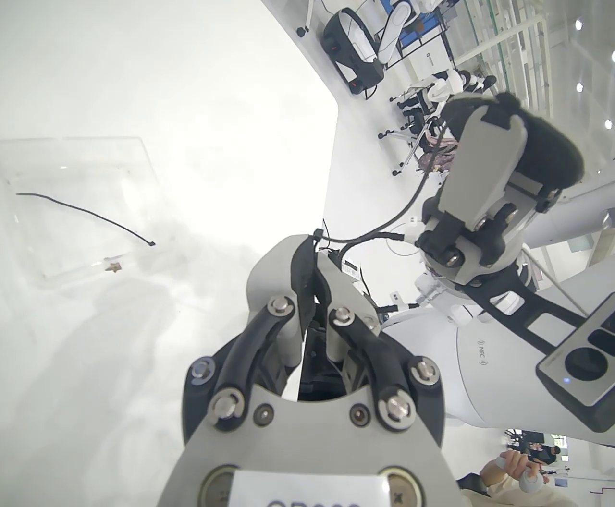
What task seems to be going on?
Picking up small items from a table

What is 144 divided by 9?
144 divided by 9 is 16.

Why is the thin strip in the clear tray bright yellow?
It isn't yellow; it's black

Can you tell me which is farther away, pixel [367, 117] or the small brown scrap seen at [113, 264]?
That's pixel [367, 117].

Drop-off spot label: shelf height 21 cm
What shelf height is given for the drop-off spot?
The given shelf height is 21 cm.

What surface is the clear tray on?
A white tabletop

